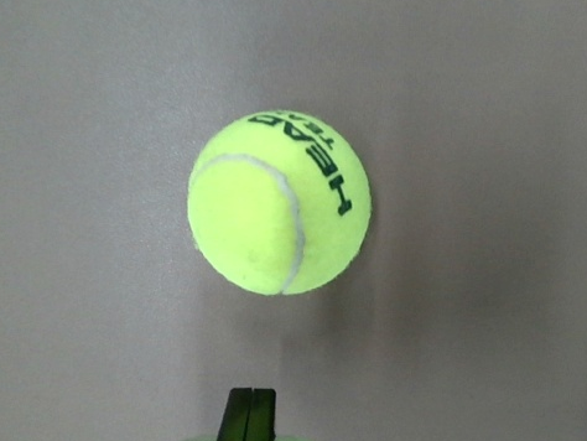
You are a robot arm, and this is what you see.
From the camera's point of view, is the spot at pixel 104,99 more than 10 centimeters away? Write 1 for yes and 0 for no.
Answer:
1
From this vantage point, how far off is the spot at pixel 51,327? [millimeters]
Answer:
210 millimeters
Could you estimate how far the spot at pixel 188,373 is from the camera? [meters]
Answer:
0.211 meters
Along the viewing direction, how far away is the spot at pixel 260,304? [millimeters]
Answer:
210 millimeters
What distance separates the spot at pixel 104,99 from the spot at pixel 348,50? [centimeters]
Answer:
10.6 centimeters
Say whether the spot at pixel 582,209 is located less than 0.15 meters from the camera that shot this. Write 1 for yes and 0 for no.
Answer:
0
